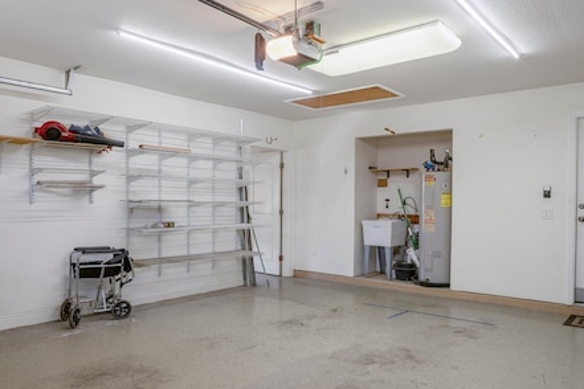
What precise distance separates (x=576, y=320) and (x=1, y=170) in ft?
20.1

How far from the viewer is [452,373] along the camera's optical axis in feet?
9.95

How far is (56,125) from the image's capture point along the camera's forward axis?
448 cm

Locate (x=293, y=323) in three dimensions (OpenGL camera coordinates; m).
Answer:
(0.02, -1.36, -4.45)

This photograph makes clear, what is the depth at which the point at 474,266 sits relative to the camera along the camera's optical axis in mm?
5439

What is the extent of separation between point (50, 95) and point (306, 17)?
3.04 metres

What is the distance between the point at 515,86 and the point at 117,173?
487 centimetres

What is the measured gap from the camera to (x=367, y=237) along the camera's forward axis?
664 centimetres

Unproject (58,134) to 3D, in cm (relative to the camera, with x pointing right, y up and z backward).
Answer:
(-228, 58, -445)

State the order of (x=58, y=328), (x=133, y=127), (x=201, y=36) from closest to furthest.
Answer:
(x=201, y=36), (x=58, y=328), (x=133, y=127)

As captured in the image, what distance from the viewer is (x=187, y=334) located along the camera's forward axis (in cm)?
416

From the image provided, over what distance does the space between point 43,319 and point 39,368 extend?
57.8 inches

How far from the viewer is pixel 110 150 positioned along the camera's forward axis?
519 cm

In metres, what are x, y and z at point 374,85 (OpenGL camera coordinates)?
(0.97, 1.27, -5.00)

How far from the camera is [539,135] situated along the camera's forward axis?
197 inches

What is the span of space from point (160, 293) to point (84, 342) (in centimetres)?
166

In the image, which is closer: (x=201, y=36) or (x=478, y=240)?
(x=201, y=36)

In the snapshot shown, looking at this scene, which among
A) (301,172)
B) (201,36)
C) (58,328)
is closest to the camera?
(201,36)

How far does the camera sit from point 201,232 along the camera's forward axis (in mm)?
6121

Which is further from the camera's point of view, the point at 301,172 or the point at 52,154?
the point at 301,172

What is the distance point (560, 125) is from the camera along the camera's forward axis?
4.83 metres

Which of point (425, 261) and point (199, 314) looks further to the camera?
point (425, 261)

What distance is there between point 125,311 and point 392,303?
10.3ft
